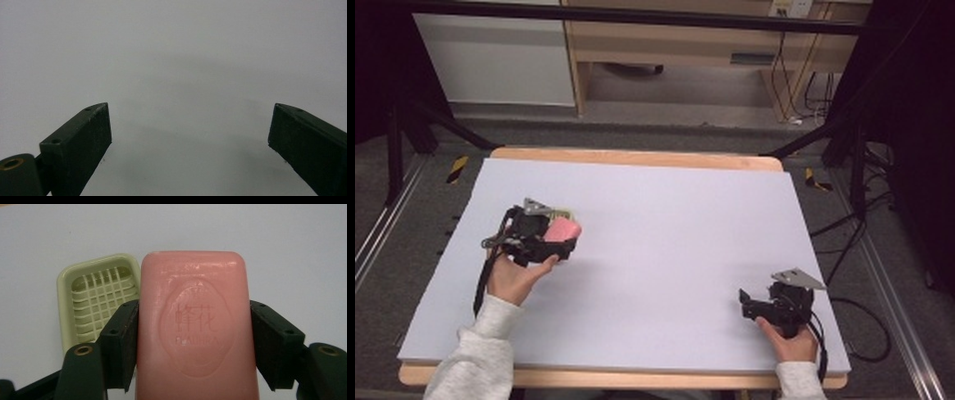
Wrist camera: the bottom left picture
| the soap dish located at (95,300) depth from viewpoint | 20.2 cm |
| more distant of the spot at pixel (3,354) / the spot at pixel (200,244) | the spot at pixel (200,244) |
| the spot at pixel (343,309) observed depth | 22.4 cm |
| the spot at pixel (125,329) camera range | 7.2 cm |
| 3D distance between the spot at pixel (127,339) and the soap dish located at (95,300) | 14.5 cm |
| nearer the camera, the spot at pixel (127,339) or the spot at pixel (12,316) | the spot at pixel (127,339) |
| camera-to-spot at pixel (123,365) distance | 7.0 cm |
